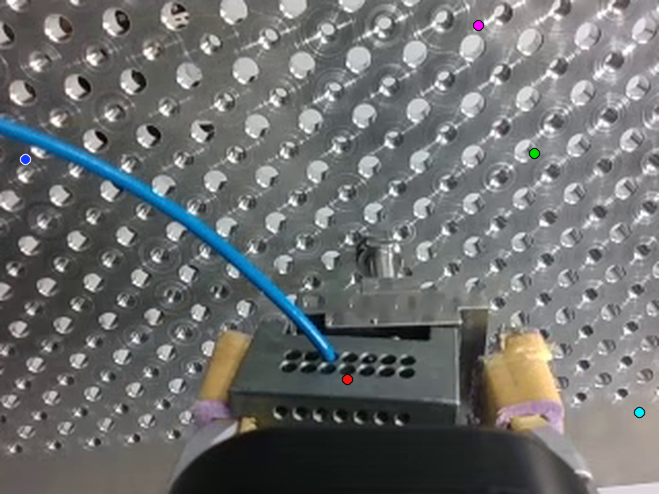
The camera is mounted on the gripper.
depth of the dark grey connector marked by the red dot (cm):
11
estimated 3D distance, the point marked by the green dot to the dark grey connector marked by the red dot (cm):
16
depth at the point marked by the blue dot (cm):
24
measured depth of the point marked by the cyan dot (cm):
30
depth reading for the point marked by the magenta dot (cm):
21
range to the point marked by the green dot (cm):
23
